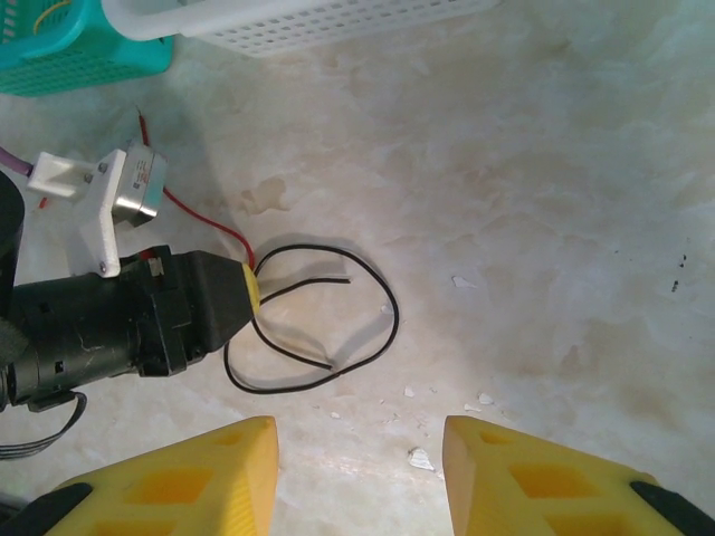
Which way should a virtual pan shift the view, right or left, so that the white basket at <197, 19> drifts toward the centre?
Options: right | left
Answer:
left
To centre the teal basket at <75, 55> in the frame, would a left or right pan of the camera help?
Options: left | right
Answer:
left
